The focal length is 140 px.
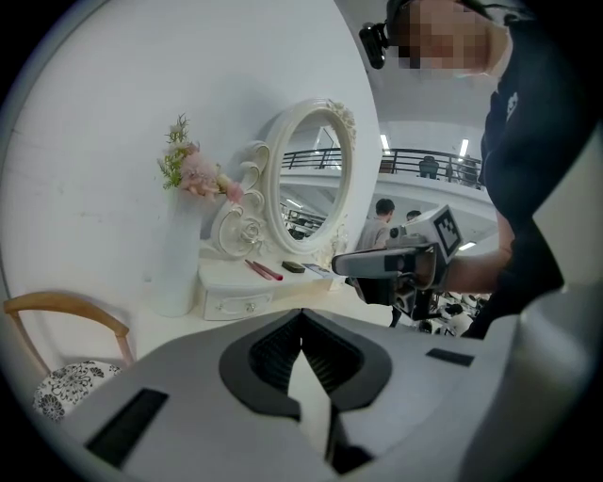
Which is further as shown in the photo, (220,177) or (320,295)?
(320,295)

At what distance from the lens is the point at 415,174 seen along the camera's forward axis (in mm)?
2925

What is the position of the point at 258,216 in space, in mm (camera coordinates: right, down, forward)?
(-123, -67, 399)

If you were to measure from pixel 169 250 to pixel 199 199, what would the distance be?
10.1 centimetres

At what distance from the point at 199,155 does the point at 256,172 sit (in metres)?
0.174

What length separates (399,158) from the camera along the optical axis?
10.273 feet

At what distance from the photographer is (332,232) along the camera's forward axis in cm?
74.2

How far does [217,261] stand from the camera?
13.13 inches

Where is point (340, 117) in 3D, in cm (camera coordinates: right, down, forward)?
(17.6, -54.8, 50.5)

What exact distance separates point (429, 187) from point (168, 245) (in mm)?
3802

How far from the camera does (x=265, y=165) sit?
13.87 inches

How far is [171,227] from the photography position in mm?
186

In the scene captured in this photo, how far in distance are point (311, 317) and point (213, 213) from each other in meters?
0.357

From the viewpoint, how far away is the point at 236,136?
0.303 m

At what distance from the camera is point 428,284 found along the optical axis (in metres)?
0.141

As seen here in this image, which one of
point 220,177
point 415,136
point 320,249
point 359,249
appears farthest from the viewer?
point 415,136

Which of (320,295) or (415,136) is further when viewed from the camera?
(415,136)

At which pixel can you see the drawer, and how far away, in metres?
(247, 304), 0.284 metres
